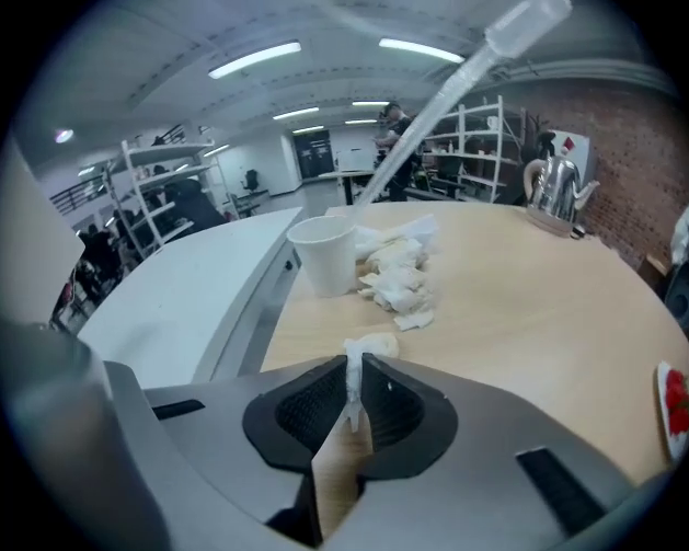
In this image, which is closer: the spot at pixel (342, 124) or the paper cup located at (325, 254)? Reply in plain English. Comparing the spot at pixel (342, 124) with the paper cup located at (325, 254), the nearer to the camera is the paper cup located at (325, 254).
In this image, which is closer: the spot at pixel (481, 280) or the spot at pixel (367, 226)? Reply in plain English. Comparing the spot at pixel (481, 280) with the spot at pixel (367, 226), the nearer to the camera is the spot at pixel (481, 280).
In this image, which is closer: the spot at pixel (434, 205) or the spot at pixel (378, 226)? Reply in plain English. Comparing the spot at pixel (434, 205) with the spot at pixel (378, 226), the nearer to the camera is the spot at pixel (378, 226).
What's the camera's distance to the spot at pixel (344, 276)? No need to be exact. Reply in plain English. In this image, the depth of the spot at pixel (344, 276) is roughly 174 mm.
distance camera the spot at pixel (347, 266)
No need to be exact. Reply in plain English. The distance from the camera to the spot at pixel (347, 266) is 169 mm.
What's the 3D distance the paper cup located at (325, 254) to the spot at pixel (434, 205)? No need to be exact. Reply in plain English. The direct distance between the paper cup located at (325, 254) and the spot at pixel (434, 205) works out to 417 mm.
